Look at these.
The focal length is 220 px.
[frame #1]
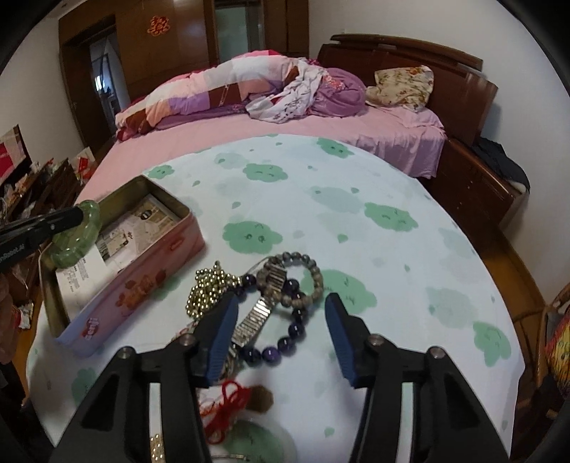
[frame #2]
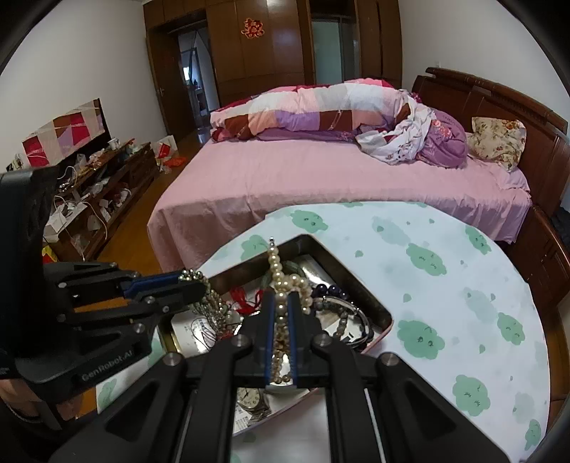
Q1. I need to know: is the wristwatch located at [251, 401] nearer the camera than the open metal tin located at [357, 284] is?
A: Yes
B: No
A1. A

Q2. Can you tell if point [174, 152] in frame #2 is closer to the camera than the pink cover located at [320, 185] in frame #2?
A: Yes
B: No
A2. B

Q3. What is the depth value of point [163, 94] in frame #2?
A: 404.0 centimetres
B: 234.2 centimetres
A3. B

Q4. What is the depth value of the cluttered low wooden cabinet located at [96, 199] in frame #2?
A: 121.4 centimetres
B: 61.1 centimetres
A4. A

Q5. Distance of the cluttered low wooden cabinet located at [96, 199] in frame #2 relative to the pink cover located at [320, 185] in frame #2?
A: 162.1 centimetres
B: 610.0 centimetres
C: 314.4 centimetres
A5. A

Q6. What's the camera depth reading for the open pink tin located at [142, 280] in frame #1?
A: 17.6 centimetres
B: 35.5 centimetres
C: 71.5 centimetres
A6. A

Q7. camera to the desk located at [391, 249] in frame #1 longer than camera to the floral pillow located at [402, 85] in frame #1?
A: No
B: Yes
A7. A

